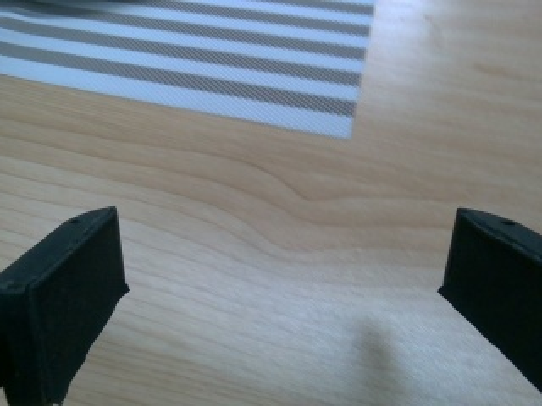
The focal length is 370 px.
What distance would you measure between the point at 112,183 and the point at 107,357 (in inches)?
2.87

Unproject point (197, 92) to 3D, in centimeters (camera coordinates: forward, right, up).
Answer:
(18.8, -3.8, 5.7)

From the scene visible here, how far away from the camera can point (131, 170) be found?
16.2 cm

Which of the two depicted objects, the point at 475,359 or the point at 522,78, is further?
the point at 522,78

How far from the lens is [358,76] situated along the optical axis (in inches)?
7.76

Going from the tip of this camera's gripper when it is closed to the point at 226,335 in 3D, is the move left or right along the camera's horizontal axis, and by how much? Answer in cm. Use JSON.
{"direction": "left", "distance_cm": 1.8}

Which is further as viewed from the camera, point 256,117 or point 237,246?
point 256,117

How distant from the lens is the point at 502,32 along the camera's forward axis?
0.724 feet

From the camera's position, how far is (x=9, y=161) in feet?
0.53

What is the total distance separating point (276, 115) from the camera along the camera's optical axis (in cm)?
18.1

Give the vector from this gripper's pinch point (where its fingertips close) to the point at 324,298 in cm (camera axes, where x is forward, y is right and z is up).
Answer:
(2.1, 1.7, -2.8)

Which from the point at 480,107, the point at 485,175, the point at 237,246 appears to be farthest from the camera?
the point at 480,107

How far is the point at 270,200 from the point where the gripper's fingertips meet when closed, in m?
0.04

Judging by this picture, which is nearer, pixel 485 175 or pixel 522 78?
pixel 485 175

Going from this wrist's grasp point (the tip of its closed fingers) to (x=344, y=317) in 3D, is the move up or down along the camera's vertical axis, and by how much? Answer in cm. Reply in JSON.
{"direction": "down", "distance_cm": 3.4}

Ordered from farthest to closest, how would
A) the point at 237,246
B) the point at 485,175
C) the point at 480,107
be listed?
the point at 480,107, the point at 485,175, the point at 237,246

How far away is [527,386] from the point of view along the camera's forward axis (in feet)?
0.40

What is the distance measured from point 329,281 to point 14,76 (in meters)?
0.20

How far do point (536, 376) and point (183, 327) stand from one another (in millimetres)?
97

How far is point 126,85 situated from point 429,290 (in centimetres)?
17.3

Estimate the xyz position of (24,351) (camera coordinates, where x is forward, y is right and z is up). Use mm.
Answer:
(58, -41, -24)

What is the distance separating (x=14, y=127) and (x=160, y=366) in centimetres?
14.0

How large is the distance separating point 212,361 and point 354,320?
51 mm

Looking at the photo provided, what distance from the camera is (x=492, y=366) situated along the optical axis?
12.4cm

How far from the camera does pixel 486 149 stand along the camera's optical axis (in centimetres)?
17.3

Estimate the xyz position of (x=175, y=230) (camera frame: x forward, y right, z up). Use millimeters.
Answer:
(146, -39, -11)

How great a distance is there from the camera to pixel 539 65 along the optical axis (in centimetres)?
20.6
